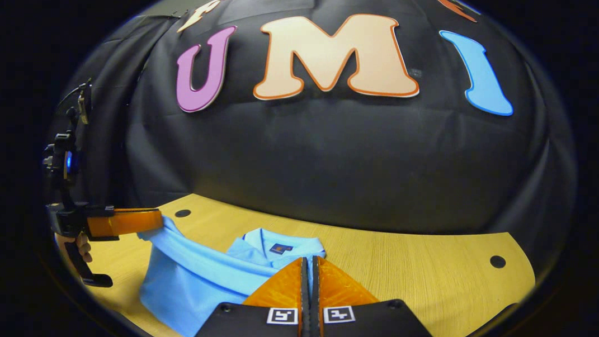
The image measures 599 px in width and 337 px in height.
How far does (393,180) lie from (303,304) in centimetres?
33.3

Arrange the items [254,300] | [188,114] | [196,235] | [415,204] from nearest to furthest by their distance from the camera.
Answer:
[254,300] → [415,204] → [196,235] → [188,114]

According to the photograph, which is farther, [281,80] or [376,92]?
[281,80]

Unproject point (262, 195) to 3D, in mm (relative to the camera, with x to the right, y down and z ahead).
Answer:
(-98, 81, 461)

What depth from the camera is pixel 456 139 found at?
0.259 m

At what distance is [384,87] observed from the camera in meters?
0.298

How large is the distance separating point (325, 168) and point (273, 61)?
12.34 inches

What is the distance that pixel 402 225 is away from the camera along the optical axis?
1.148ft

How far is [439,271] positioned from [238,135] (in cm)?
56.5

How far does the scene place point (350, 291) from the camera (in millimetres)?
79

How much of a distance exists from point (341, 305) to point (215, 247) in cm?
34.8

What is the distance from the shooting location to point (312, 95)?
34.7cm

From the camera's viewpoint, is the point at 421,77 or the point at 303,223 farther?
the point at 303,223

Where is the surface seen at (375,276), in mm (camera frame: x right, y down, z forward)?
(129, 211, 234)

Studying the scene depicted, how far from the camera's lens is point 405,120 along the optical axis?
29.7cm

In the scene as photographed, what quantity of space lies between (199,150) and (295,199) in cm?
33.2

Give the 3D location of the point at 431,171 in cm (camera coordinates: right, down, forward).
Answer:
(27.1, 0.3, 29.6)

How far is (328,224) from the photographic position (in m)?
0.423

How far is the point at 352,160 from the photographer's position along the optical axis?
0.353 metres

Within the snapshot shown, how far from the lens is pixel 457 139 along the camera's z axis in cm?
25.7

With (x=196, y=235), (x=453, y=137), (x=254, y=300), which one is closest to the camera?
(x=254, y=300)

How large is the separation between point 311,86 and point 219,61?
0.284 meters

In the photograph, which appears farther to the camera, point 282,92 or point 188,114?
point 188,114
